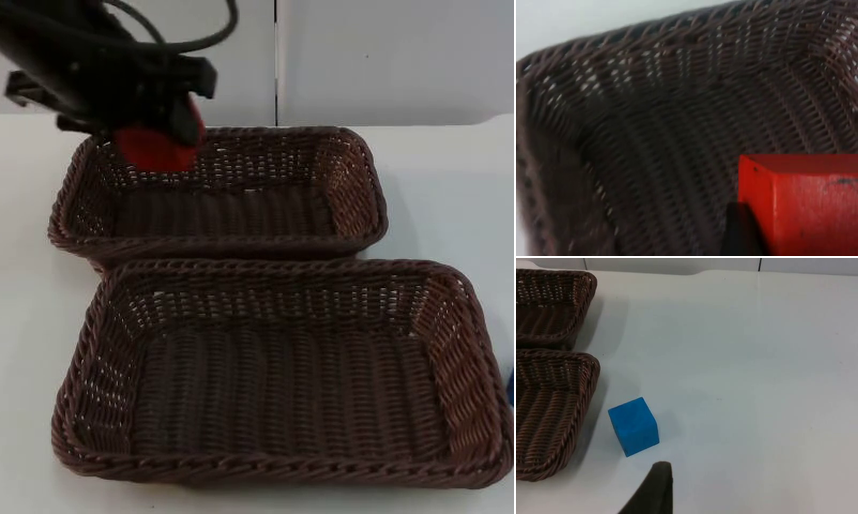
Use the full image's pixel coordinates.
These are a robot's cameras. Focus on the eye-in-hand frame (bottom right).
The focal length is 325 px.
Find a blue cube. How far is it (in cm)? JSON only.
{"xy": [634, 426], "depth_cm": 40.6}
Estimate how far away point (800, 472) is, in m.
0.418
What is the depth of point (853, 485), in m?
0.406
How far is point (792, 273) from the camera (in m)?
0.721
